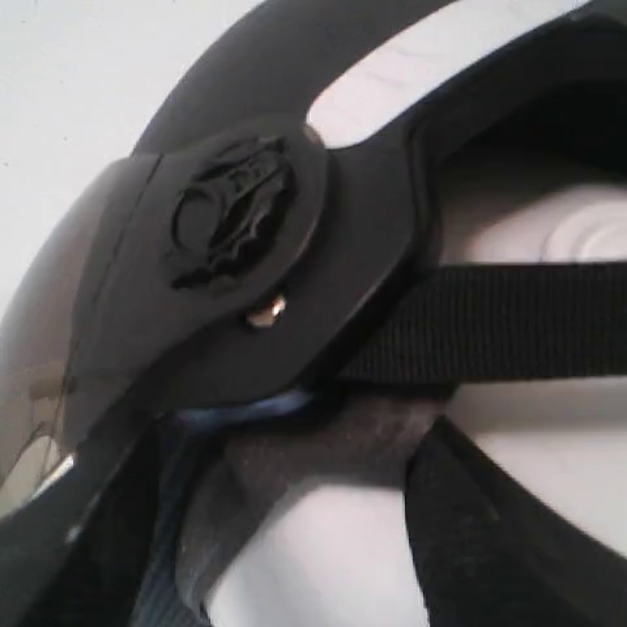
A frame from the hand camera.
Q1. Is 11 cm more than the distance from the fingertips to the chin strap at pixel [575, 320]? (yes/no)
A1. Yes.

